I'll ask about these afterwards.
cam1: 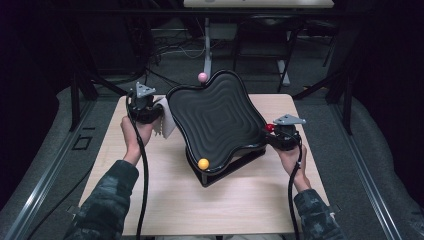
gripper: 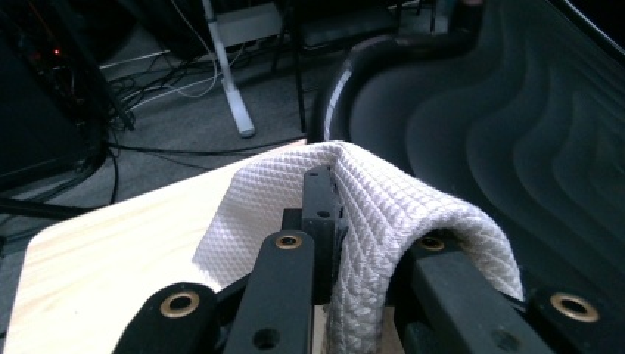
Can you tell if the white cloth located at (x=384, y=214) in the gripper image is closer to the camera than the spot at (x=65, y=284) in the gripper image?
Yes
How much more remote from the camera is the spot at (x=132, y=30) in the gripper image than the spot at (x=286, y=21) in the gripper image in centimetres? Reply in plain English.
The range offset of the spot at (x=132, y=30) in the gripper image beyond the spot at (x=286, y=21) in the gripper image is 61 cm.
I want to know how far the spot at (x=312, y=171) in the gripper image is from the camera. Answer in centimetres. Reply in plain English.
The depth of the spot at (x=312, y=171) in the gripper image is 11 cm.
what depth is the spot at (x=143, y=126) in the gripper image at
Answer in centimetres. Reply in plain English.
The spot at (x=143, y=126) in the gripper image sits 156 cm from the camera.
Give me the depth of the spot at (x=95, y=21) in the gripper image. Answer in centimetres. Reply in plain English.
The depth at the spot at (x=95, y=21) in the gripper image is 164 cm.
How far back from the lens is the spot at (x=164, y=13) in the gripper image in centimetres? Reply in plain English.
From where the picture was taken, the spot at (x=164, y=13) in the gripper image is about 161 cm away.
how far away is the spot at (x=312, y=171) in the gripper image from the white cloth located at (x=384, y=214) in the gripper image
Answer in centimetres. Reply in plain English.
The actual distance between the white cloth located at (x=384, y=214) in the gripper image and the spot at (x=312, y=171) in the gripper image is close to 4 cm.
